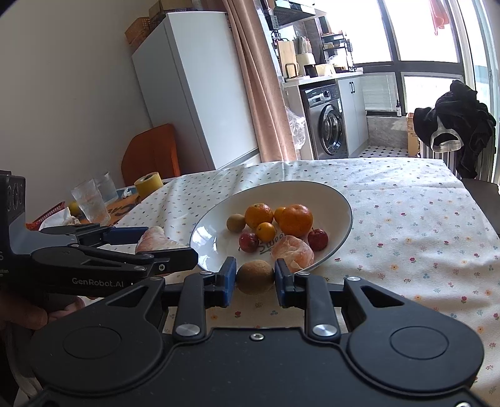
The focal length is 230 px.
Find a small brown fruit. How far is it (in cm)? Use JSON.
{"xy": [255, 276], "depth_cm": 12.3}
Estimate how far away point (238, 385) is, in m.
0.038
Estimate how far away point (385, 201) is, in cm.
31.8
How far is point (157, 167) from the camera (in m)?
1.175
